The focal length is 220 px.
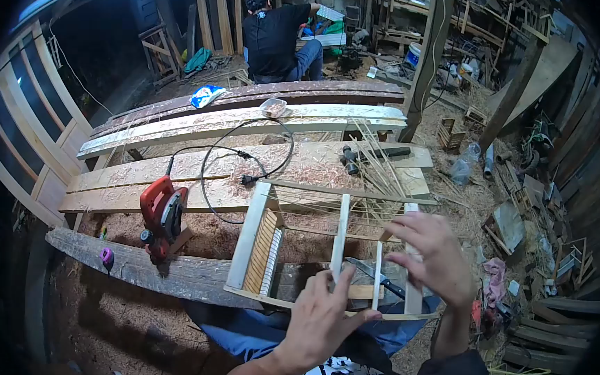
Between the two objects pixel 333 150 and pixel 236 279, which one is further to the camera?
pixel 333 150

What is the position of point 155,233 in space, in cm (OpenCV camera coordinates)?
(-42.1, 13.4, 51.3)

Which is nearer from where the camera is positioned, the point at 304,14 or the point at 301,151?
the point at 301,151

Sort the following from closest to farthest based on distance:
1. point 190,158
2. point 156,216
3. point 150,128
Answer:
point 156,216, point 190,158, point 150,128

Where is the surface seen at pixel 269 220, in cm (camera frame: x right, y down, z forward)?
(-6.8, 7.4, 47.0)

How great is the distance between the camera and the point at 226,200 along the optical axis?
65.7 centimetres

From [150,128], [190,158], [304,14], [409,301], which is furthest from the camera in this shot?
[304,14]

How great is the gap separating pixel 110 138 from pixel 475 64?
163.82 inches

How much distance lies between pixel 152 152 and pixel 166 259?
1.52 m

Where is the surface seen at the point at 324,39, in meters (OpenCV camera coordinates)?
(0.333, -2.013, 2.393)

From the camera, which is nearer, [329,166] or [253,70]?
[329,166]

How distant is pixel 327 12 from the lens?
2.12 m

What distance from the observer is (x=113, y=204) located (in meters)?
0.67

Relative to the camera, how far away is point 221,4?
210.3 cm

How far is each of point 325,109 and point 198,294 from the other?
0.82 metres

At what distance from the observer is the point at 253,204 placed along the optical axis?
0.37 m

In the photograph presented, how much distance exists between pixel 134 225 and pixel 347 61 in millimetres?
2354

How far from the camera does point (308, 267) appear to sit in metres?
0.51

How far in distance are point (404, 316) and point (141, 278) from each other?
70.0 cm

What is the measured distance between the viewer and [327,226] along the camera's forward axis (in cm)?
104.6

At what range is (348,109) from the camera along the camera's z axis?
2.829 feet

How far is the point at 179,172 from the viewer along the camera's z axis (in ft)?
2.32

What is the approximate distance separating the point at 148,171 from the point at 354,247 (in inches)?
38.20
